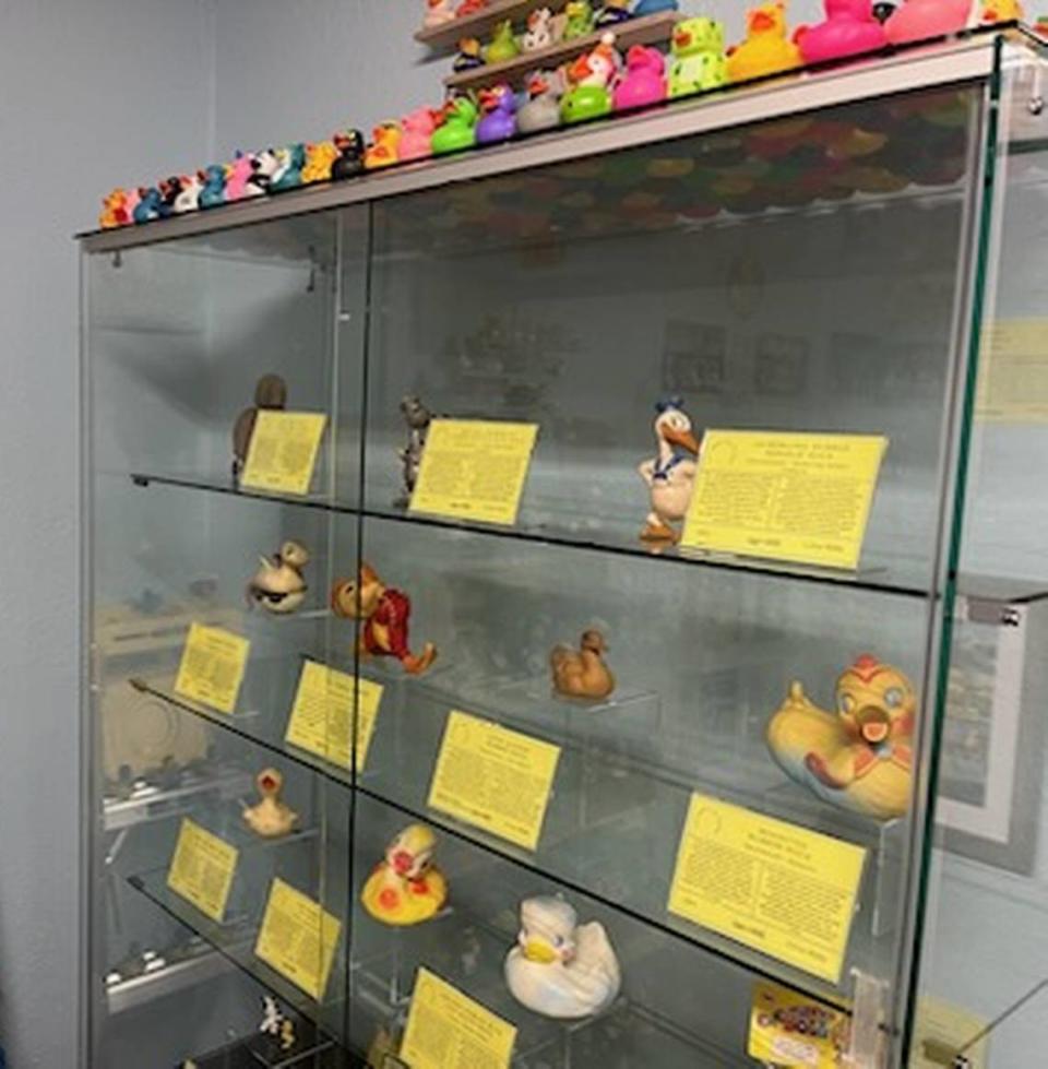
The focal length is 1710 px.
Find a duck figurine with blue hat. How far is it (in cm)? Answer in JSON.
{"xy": [670, 471], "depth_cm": 199.8}
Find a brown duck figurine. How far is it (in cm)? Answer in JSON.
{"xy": [582, 668], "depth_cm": 223.6}
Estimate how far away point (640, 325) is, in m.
2.232
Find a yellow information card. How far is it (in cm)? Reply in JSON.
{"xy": [785, 496], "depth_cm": 179.9}
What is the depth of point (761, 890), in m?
1.785
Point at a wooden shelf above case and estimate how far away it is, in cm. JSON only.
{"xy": [567, 50], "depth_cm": 229.4}
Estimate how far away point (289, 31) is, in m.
2.954
